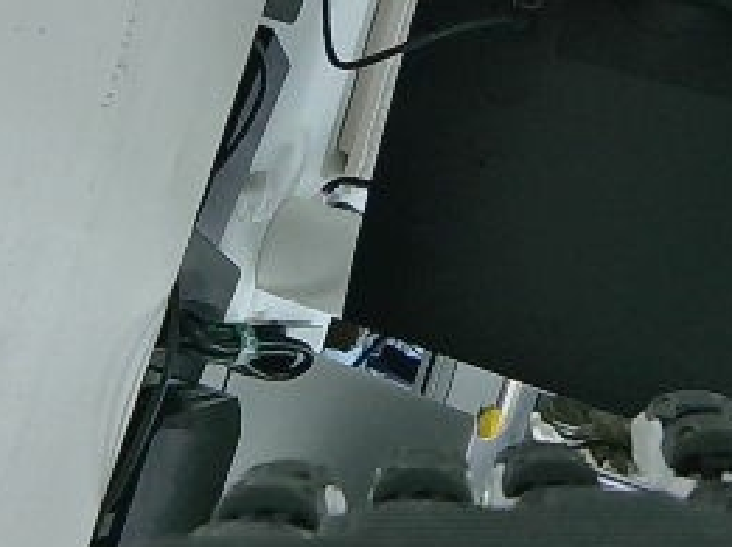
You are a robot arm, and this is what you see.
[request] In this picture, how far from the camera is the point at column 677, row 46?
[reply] Roughly 77.1 cm from the viewpoint.
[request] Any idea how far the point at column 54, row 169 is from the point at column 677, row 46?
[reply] That's roughly 42.5 cm.
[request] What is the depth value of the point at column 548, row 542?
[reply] Roughly 10.6 cm.
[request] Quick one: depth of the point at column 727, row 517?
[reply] It's 10.9 cm away.
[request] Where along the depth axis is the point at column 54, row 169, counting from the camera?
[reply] I'd say 49.1 cm.
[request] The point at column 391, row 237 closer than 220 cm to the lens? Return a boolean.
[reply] true
